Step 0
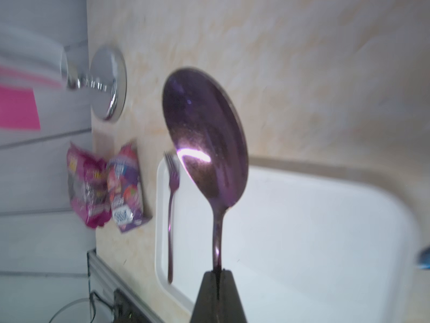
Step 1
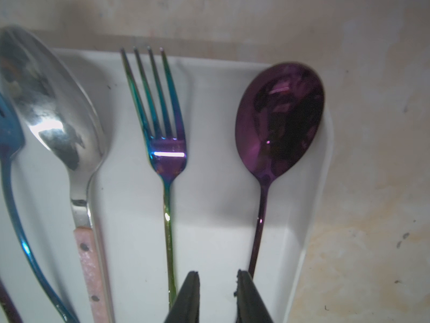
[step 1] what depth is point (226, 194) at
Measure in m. 0.110
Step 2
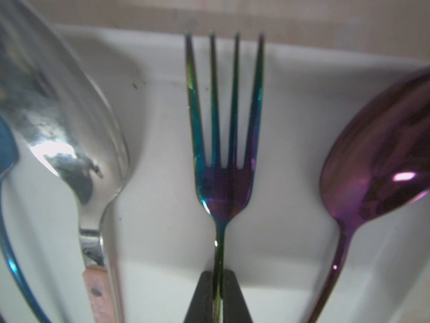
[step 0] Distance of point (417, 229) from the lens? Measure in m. 0.122
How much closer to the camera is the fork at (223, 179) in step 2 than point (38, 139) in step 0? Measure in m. 0.419
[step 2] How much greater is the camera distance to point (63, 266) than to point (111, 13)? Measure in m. 0.040
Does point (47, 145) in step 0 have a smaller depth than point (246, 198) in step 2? No
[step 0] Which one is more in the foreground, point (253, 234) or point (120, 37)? point (253, 234)
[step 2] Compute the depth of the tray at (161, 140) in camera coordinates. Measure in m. 0.070
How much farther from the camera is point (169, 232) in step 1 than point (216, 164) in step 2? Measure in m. 0.051
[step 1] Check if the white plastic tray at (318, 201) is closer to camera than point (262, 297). Yes
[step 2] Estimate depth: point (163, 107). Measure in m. 0.066
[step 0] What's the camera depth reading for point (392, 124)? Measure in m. 0.131
